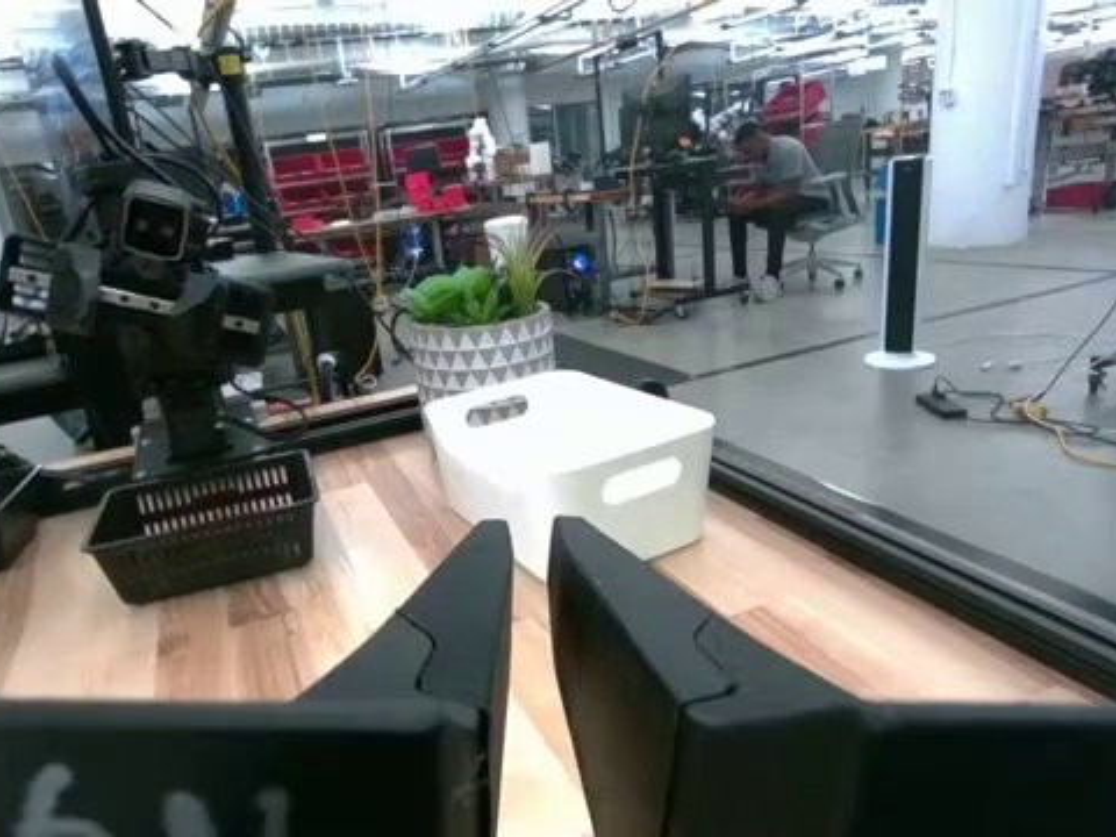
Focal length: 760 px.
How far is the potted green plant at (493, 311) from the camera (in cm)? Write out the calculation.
True size ≈ 12.8 cm
Edge pixels: (410, 328), (540, 302)
Size in the image = sqrt((540 - 410)^2 + (328 - 302)^2) = 133 px
Distance from the camera = focal length * true size / size in the image = 760 * 12.8 / 133 = 73.1 cm
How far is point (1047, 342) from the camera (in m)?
3.220
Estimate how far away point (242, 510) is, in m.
0.611
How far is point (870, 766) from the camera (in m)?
0.039
